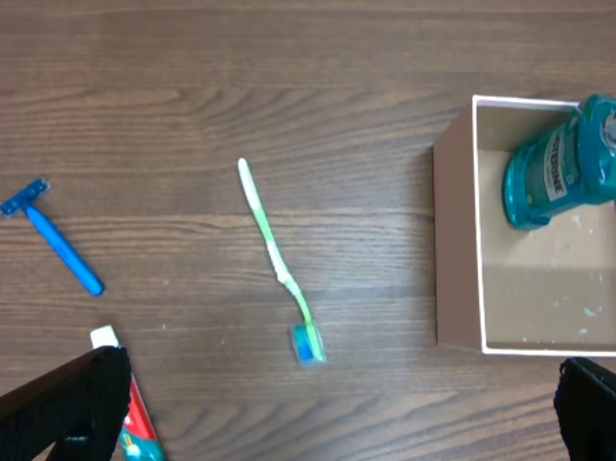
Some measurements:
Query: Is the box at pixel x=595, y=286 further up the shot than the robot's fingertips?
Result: Yes.
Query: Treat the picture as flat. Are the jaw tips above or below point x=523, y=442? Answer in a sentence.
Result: The jaw tips appear above point x=523, y=442 in the picture.
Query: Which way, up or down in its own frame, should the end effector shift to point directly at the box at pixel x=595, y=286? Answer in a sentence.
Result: For pointing at the box at pixel x=595, y=286, the required vertical shift in the gripper's own frame is down.
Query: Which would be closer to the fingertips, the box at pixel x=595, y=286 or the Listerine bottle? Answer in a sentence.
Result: Of the box at pixel x=595, y=286 and the Listerine bottle, the manipulator's fingertips sit nearer to the Listerine bottle.
